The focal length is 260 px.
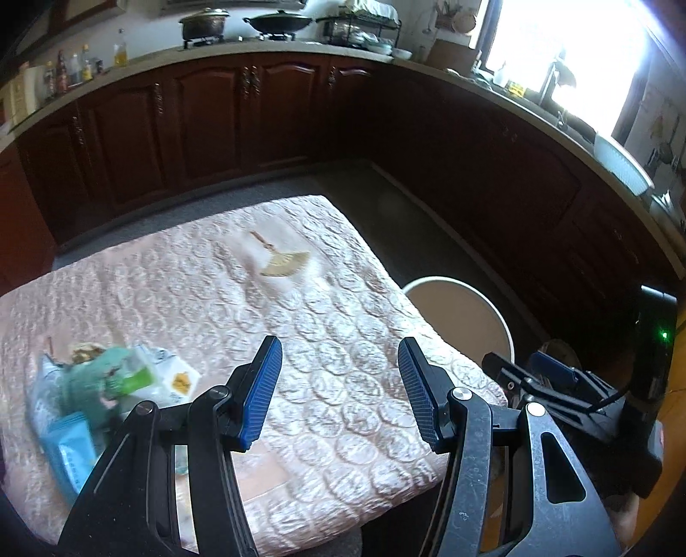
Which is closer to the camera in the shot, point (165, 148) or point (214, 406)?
point (214, 406)

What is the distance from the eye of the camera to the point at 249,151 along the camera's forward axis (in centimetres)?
120.6

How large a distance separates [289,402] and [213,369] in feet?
0.29

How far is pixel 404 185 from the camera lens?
1.50 meters

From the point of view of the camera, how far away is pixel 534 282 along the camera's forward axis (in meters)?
0.98

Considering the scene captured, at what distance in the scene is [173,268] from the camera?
0.32 meters

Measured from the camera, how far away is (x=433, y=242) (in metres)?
1.31

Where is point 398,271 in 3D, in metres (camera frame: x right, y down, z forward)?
(0.261, -0.042, 1.150)

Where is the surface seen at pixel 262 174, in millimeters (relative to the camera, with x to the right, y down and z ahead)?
(-431, -596, 1365)

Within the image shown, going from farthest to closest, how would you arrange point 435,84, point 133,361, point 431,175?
point 431,175 > point 435,84 > point 133,361

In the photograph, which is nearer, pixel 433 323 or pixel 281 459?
pixel 281 459

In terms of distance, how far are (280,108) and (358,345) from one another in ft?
4.18

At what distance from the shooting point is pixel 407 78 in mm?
1108

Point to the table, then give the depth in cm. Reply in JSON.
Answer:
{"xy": [180, 279], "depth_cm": 31.2}

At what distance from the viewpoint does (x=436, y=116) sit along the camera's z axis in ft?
3.60

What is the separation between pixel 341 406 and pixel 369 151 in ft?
5.63

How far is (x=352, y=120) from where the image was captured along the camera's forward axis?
137.3cm

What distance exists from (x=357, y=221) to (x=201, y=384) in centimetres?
118.4
